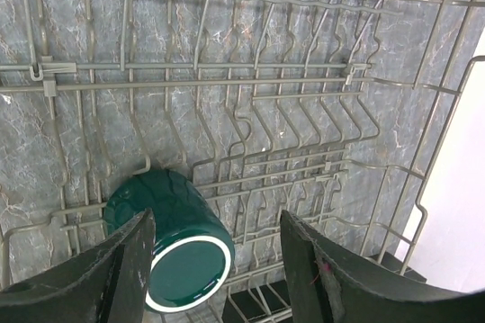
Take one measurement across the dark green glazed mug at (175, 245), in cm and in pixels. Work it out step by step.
Physical span ~ 11.3 cm
Opposite edges: (138, 176), (204, 300)
Span in pixels = sqrt((204 - 138)**2 + (300 - 176)**2) = 140 px
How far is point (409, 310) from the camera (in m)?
0.048
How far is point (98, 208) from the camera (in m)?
0.297
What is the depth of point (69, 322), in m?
0.066
